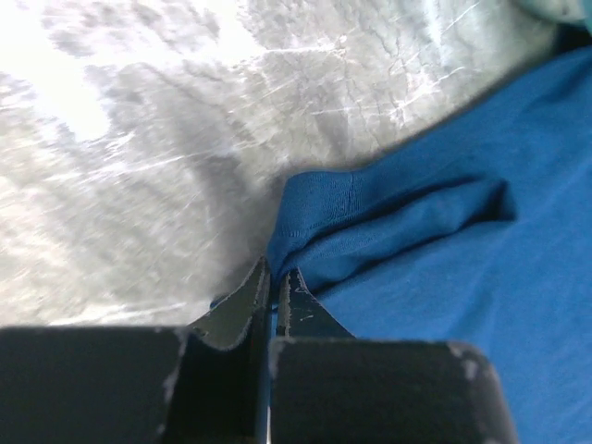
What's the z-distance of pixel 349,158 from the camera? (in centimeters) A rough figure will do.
16 cm
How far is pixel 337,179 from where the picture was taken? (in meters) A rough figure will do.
0.16 m
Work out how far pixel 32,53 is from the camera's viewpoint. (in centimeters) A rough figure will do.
12 cm
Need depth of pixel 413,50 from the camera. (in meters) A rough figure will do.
0.15 m
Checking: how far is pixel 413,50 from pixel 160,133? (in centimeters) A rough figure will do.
11 cm
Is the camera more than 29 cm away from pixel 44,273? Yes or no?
No
